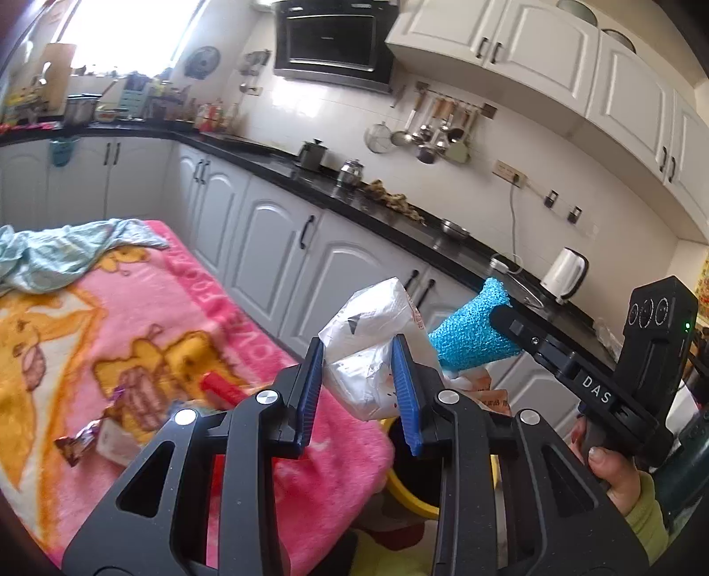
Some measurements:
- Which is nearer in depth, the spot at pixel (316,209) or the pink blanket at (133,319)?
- the pink blanket at (133,319)
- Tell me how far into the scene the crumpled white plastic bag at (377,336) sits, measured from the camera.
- 11.6cm
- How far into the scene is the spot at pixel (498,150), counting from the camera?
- 106.3cm
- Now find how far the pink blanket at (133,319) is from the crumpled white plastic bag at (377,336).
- 42.1cm
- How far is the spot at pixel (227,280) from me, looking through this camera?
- 122.4cm
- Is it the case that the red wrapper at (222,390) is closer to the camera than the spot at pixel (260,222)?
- yes
